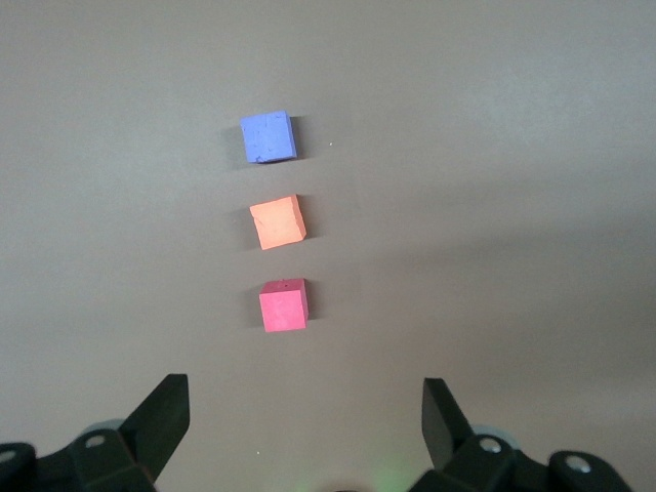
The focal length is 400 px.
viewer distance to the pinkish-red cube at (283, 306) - 57.1 cm
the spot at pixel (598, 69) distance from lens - 55.5 cm
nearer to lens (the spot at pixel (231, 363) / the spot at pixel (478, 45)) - the spot at pixel (478, 45)
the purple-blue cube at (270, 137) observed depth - 52.3 cm
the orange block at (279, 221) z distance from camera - 54.1 cm
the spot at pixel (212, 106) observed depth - 56.9 cm
